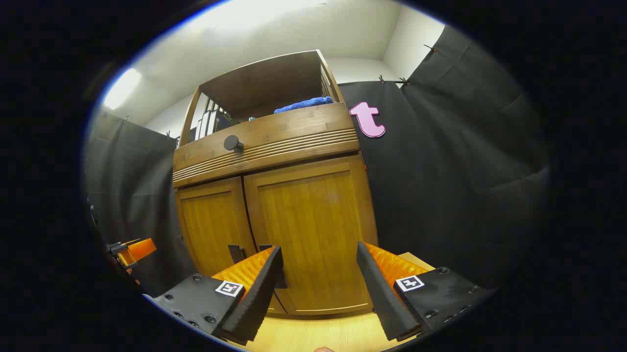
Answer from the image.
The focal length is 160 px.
The blue cloth at (x=304, y=104) is at a depth of 398 millimetres.
Point (x=258, y=111) and the blue cloth at (x=304, y=104) sit about 588 millimetres from each other.
Point (x=432, y=125) lies at a distance from point (x=292, y=232) of about 1052 millimetres.
By my estimate, point (x=348, y=180) is 316 millimetres from the camera.
Comparing how far point (x=292, y=232) and point (x=429, y=152) are from the camera, the nearer is point (x=292, y=232).
From point (x=348, y=180) to point (x=429, y=152) it is 863 millimetres.
The photo places point (x=432, y=125) at a depth of 739 millimetres.
